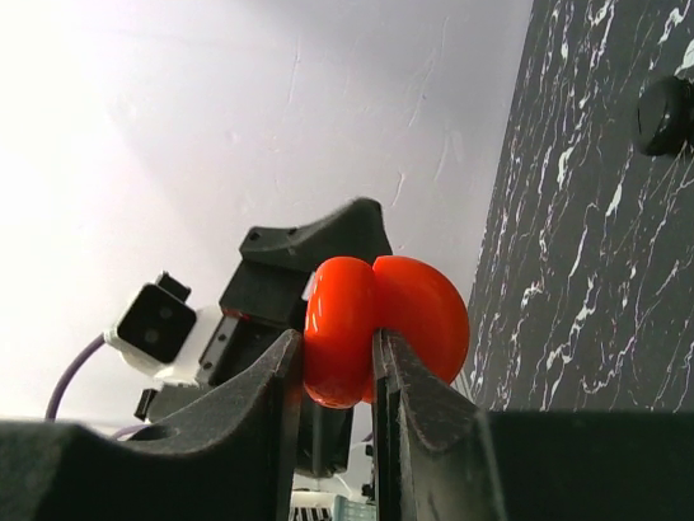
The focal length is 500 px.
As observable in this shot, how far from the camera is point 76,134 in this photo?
2.633ft

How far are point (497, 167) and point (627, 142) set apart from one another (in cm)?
40.6

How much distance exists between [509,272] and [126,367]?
0.71m

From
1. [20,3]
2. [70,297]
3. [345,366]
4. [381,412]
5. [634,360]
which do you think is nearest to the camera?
[381,412]

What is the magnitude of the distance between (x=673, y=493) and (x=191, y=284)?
89.1 centimetres

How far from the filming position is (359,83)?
75.3 centimetres

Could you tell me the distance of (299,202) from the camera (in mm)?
816

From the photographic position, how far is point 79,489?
0.03 meters

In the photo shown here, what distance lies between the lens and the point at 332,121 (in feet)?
2.53

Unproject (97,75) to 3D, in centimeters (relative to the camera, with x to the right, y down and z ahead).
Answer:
(-37.5, -27.8, 77.3)

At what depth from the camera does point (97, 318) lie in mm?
906

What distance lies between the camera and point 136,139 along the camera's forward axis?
80.0 centimetres

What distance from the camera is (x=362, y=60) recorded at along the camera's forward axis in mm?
742

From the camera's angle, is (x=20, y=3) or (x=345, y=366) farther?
(x=20, y=3)

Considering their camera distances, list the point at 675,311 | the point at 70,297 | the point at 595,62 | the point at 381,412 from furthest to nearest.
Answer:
the point at 70,297, the point at 595,62, the point at 675,311, the point at 381,412

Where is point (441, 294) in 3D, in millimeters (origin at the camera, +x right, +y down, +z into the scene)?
(29, 10, 150)

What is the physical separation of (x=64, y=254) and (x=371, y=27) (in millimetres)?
630

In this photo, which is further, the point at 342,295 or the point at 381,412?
the point at 342,295

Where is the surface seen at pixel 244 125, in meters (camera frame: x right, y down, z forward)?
(-0.157, -0.208, 0.783)

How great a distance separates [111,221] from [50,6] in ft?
1.05

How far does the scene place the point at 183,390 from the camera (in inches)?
10.79

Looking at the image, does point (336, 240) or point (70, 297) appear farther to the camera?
point (70, 297)

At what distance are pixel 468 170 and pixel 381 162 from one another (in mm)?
136
